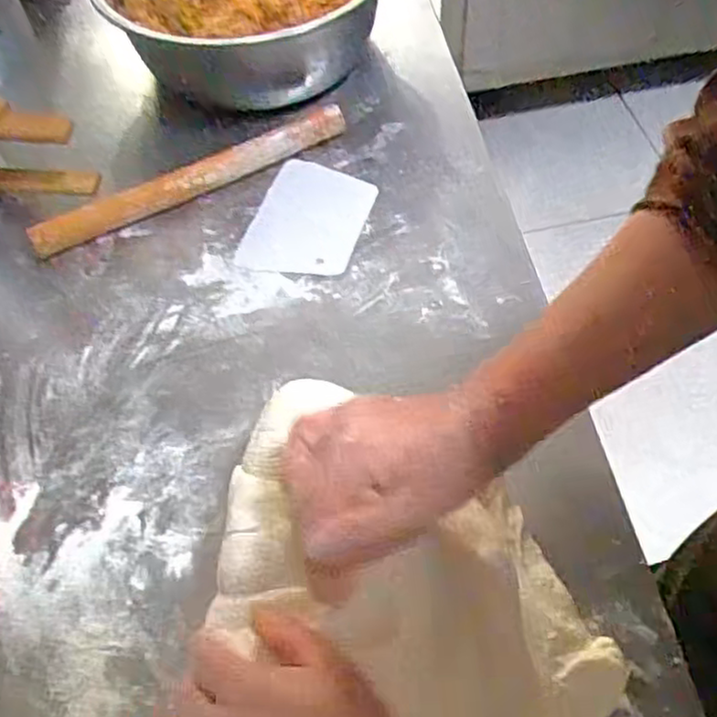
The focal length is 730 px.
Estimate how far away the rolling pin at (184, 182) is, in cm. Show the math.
Opposite edges: (32, 246), (344, 118)
Real size ≈ 29.7 cm
Size in pixels = √((344 − 32)² + (246 − 118)²) = 337 px
Distance from the camera = focal length × real size / size in pixels = 730 × 29.7 / 337 = 64.3 cm
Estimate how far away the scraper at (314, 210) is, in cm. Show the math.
Opposite edges: (329, 168), (284, 273)
Real size ≈ 9.9 cm
Size in pixels = √((329 − 284)² + (273 − 168)²) = 114 px
Distance from the camera = focal length × real size / size in pixels = 730 × 9.9 / 114 = 63.4 cm
